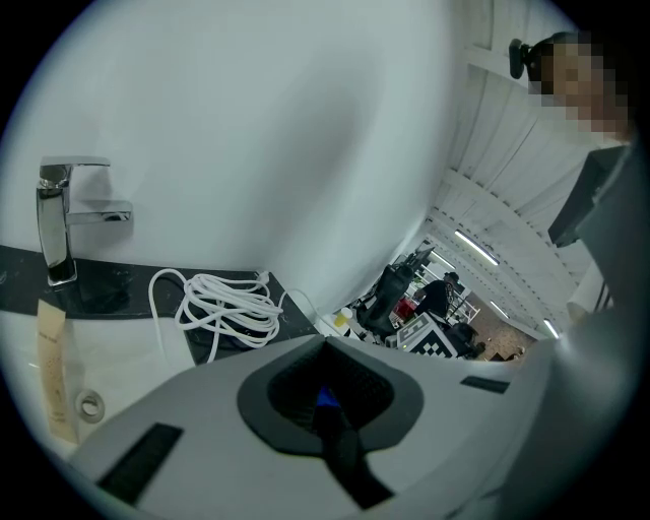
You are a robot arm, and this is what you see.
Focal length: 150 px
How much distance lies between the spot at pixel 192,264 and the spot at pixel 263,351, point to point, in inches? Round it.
It's about 24 inches.
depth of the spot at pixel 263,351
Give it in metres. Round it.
Maybe 0.08 metres.
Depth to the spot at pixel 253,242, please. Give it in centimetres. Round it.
Its depth is about 63 centimetres.
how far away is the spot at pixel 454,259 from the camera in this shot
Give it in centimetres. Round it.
About 465 centimetres.
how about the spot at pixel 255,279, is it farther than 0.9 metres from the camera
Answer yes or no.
No.
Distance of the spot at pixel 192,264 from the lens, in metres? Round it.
About 0.47 metres.
